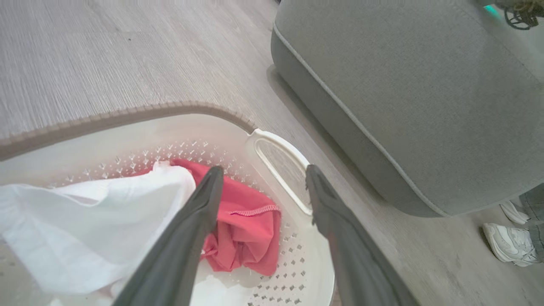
Query: Say the depth of the point at [105, 13]. In m, please.
Result: 0.437m
Query: If I'm looking through this camera, how far away is the point at [353, 170] in m?
Result: 0.521m
Query: Need depth of the point at [461, 245] from the camera. In m, please.
Result: 0.563m
Query: Identify whichever of the point at [437, 290] and the point at [491, 153] lies farther from the camera.
Result: The point at [437, 290]
Query: i need the depth for the point at [330, 132]
In m, please.
Result: 0.501m
Query: Say how far the point at [105, 13] is from the point at [461, 245]. In m, please.
Result: 1.086m
Query: Quick check: how far is the point at [370, 69] from the point at [491, 153] in m?
Result: 0.226m
Query: Next, the distance between the point at [330, 132] and the point at [353, 170]. In m, please.
Result: 0.115m
